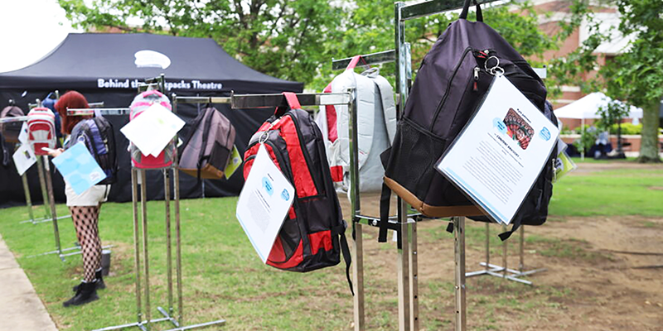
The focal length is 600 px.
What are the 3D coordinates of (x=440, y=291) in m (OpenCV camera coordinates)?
(1.02, 1.19, 5.60)

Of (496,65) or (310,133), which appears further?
(310,133)

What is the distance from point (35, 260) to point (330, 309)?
4.05 meters

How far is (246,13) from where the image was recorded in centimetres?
1694

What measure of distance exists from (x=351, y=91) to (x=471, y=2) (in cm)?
62

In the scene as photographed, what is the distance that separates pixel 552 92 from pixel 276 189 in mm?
8439

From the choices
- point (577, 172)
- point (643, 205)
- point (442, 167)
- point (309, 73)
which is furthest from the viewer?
point (577, 172)

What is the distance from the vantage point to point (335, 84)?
10.7ft

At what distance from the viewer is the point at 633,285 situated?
19.2 feet

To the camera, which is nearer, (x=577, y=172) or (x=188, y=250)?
(x=188, y=250)

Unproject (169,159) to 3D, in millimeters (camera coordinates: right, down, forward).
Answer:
(-1220, -47, 4488)

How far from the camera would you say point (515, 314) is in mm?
4949

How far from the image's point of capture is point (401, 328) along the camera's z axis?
247 centimetres

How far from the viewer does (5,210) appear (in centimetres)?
1129

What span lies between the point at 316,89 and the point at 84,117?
627cm

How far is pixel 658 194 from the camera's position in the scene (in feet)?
43.1

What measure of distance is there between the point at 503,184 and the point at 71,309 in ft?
14.7

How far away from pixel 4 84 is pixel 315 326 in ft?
27.9

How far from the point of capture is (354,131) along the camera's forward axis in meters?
2.48

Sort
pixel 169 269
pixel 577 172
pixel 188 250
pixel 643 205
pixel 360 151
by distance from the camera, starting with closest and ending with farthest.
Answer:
pixel 360 151, pixel 169 269, pixel 188 250, pixel 643 205, pixel 577 172

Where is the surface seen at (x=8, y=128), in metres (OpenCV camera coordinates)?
(-5.28, -0.60, 9.74)

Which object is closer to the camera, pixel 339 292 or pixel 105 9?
pixel 339 292

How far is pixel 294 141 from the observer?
7.90ft
